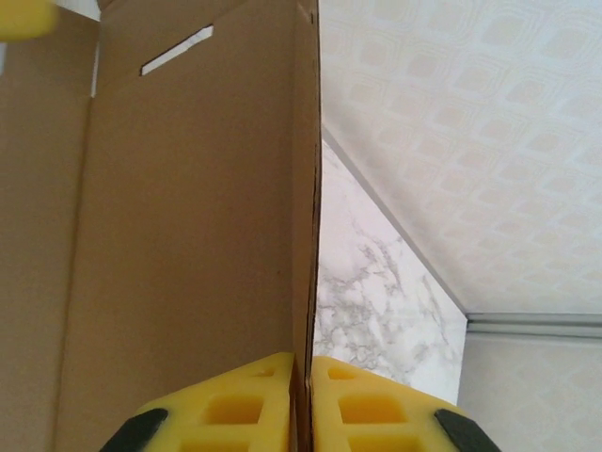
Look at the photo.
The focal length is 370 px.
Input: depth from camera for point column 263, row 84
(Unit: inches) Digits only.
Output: 5.9
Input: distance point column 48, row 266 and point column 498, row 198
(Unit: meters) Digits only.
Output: 0.454
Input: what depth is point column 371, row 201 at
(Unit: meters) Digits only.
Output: 0.478
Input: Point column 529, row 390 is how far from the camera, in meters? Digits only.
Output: 0.583
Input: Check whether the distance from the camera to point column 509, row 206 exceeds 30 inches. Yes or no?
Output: no
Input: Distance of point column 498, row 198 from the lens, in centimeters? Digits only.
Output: 44.6
